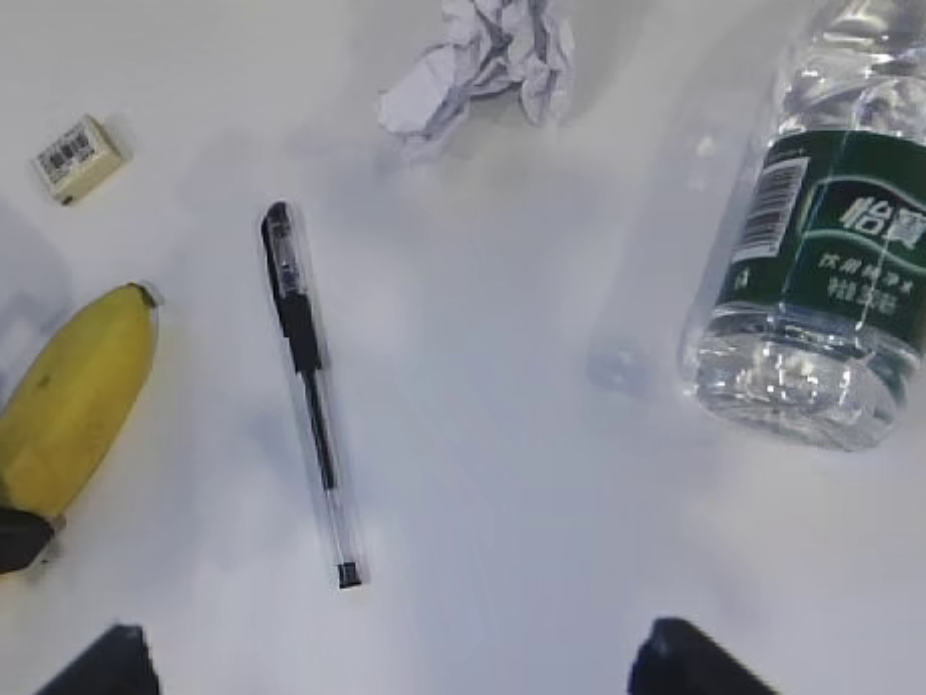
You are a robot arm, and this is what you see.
In this wrist-camera shot, is the pen @ (310, 392) to the right or the left of the barcode @ (75, 153)? Right.
Moving 0.8m along the pointing direction, do the gripper's fingertips undershoot the barcode @ (75, 153)? No.
Considering only the vertical axis of the image, is the barcode @ (75, 153) down or up from the pen @ (310, 392)? Up.
Would the fingertips end up beyond the pen @ (310, 392) if the gripper moved forward exactly 0.4m? Yes.
